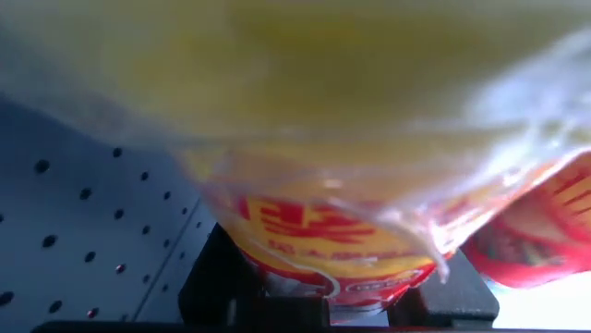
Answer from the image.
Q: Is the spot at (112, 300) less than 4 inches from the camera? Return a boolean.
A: false
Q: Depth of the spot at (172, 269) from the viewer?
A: 209 millimetres
